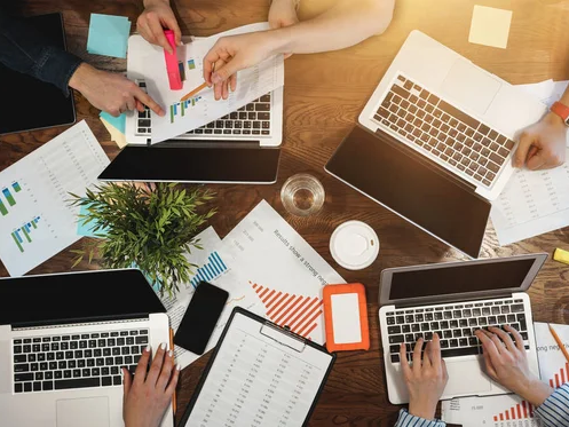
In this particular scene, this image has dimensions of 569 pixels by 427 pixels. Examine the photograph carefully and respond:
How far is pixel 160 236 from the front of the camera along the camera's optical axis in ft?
3.88

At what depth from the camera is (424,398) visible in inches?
49.3

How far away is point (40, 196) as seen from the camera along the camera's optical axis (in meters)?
1.39

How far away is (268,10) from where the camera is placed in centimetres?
138

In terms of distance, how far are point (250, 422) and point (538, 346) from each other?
29.4 inches

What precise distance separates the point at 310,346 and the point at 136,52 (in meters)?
0.86

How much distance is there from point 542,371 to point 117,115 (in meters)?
1.24

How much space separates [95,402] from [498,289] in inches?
40.8

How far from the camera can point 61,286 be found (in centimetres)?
123

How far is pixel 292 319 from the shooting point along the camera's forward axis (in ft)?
4.38

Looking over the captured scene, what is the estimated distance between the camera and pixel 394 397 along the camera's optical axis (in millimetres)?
1315

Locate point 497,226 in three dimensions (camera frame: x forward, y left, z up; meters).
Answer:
(1.34, -0.54, -0.03)

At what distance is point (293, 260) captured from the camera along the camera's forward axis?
136 cm

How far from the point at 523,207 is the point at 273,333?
711 mm

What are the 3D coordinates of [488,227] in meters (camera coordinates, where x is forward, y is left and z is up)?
(1.34, -0.52, -0.04)

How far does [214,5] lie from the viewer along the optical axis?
4.58 feet

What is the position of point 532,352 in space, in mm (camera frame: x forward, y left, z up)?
(1303, -617, -344)

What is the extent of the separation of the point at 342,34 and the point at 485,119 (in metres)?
0.41
